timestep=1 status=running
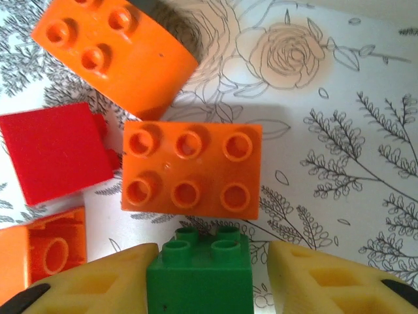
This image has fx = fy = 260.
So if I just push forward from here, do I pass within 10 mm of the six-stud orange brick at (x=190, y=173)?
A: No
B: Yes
A
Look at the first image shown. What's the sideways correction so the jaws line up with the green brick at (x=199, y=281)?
5 mm left.
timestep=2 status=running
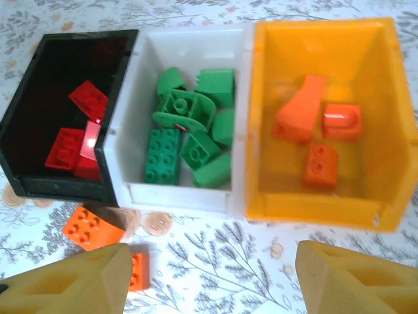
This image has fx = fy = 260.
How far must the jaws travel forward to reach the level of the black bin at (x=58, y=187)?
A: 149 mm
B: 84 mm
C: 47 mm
A
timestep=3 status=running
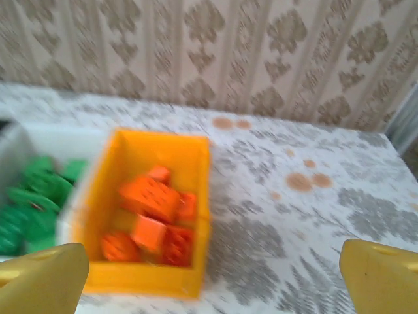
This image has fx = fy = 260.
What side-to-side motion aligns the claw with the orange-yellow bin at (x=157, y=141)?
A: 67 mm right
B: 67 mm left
B
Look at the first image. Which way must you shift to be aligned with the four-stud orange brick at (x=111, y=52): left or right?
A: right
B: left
B
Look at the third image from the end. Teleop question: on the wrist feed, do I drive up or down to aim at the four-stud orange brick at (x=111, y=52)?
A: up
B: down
A
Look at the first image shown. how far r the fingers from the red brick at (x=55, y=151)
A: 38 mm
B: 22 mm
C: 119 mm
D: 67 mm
D
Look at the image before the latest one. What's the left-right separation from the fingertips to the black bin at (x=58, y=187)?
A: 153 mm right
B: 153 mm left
B
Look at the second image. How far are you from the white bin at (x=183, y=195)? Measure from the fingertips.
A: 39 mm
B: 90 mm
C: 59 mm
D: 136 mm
D
